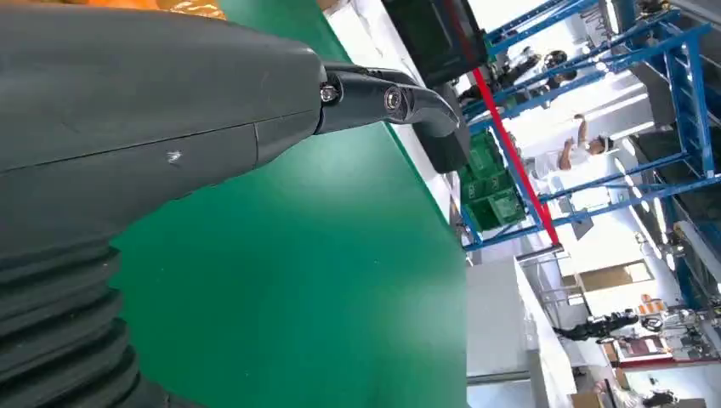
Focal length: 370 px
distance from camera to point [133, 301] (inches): 10.4
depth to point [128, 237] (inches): 10.8
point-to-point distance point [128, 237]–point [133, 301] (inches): 1.9
